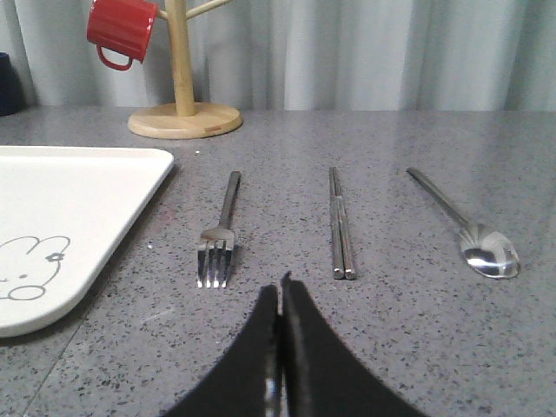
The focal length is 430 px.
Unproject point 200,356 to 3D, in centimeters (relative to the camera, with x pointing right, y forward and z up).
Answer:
(-3.7, 21.4, -7.9)

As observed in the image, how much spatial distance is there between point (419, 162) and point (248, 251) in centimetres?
24.5

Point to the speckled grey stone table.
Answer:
[417,348]

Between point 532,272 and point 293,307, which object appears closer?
point 293,307

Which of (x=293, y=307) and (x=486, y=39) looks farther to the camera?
(x=486, y=39)

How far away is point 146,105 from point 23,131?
0.604ft

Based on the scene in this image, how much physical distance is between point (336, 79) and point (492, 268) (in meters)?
0.43

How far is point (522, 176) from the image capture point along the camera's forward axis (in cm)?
42.2

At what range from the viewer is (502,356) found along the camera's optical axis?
0.706ft

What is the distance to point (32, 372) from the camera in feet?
0.67

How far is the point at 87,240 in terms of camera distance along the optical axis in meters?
0.31

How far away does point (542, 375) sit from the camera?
0.20 meters

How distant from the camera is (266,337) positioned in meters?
0.09

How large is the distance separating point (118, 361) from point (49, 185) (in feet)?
0.79

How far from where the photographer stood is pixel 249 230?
0.33m

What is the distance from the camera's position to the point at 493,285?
0.878ft

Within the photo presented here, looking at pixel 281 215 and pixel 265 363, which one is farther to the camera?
pixel 281 215

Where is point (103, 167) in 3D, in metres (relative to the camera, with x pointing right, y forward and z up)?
(-0.173, 0.435, 0.032)
